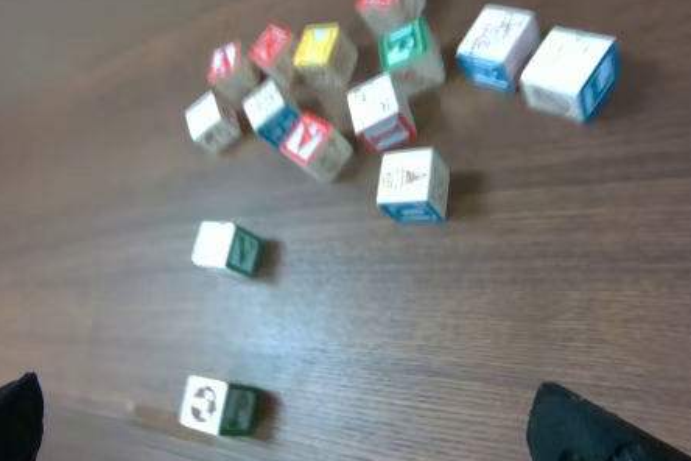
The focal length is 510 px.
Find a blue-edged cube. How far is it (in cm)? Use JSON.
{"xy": [568, 73], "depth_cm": 24.3}
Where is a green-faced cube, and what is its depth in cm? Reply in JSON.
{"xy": [410, 50], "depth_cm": 30.3}
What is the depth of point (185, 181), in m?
0.43
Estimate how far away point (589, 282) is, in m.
0.23
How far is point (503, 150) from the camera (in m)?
0.28
